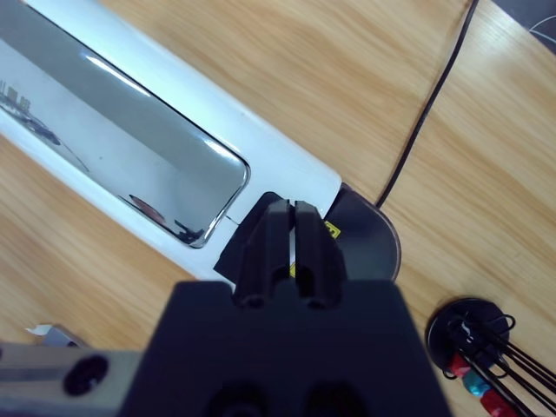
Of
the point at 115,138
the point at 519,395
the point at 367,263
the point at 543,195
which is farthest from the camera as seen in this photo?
the point at 519,395

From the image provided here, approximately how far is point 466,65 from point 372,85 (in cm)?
11.8

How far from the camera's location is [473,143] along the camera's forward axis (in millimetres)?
322

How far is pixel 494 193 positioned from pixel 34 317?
2.169 ft

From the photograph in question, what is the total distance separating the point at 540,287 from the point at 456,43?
0.337 m

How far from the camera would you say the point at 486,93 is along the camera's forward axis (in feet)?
1.031

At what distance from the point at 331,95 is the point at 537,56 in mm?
264

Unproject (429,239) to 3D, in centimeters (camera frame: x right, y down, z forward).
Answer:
(18.8, 2.4, 33.6)

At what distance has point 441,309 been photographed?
34.2cm

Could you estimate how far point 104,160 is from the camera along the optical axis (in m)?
0.127

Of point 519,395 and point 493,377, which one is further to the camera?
point 519,395

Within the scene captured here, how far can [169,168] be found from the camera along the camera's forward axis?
0.417 feet

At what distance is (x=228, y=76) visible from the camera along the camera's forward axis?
32.4cm

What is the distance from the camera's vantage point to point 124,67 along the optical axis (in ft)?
0.407

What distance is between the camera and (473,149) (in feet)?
1.057

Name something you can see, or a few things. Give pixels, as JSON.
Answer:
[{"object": "black cable", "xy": [434, 96]}]

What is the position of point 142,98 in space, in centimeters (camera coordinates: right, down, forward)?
(-6.9, -5.9, 12.5)

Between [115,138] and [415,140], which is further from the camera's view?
[415,140]
